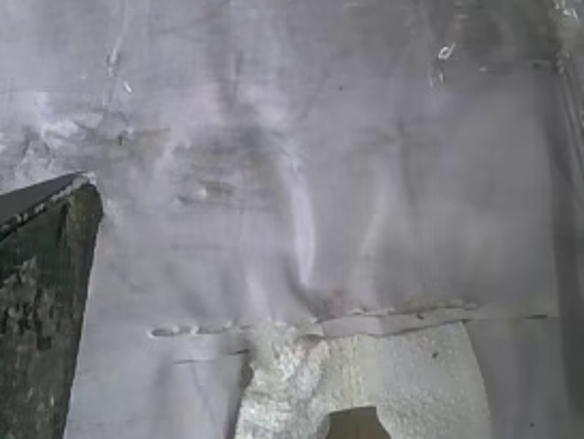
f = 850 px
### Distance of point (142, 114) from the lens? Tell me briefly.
Along the camera's viewing axis, point (142, 114) is 4.8 inches out.

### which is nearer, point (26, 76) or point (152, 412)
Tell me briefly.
Out of point (26, 76) and point (152, 412), closest to the camera is point (152, 412).

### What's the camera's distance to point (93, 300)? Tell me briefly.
In camera coordinates, point (93, 300) has a depth of 4.1 inches.

